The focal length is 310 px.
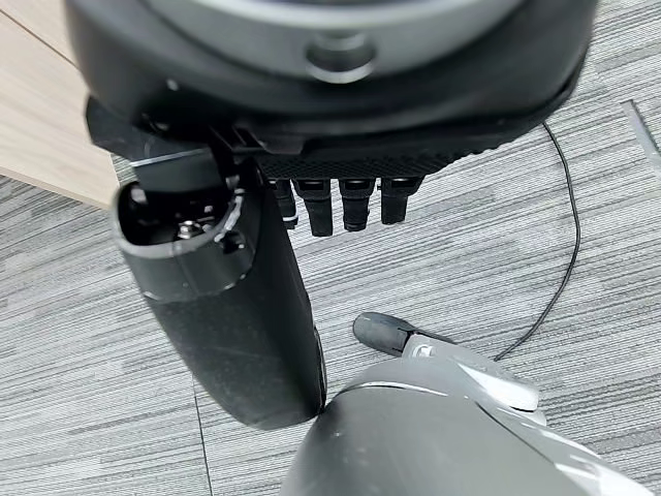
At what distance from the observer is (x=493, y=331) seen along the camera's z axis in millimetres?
550

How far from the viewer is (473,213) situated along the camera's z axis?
57.9 centimetres

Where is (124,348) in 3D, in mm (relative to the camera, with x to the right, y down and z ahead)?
(-457, 204, 708)

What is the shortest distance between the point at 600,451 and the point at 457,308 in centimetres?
31.1

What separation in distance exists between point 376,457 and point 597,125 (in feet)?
2.343

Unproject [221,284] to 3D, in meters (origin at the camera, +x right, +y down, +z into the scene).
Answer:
(-0.023, 0.006, 0.067)

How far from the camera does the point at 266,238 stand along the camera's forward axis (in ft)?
0.231

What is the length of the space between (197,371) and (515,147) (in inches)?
26.16

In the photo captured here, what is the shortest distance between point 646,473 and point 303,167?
2.456ft

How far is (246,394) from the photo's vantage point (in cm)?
8.9

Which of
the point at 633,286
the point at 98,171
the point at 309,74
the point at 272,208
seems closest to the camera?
the point at 309,74

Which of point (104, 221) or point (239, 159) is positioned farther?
point (104, 221)

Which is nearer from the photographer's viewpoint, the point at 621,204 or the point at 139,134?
the point at 139,134

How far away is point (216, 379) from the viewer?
8.5 centimetres

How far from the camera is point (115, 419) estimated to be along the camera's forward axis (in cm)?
69.4

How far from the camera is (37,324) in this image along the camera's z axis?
0.782 m

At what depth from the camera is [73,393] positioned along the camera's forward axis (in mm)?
729

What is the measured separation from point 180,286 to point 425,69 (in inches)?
2.37

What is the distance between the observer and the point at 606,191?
1.766 ft

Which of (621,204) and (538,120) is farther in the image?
(621,204)

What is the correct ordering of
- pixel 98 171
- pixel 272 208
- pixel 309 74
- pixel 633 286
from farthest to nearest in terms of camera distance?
pixel 98 171 > pixel 633 286 > pixel 272 208 > pixel 309 74

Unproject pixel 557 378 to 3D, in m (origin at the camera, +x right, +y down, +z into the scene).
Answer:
(0.383, 0.202, 0.524)

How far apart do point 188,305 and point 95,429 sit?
88.4 centimetres
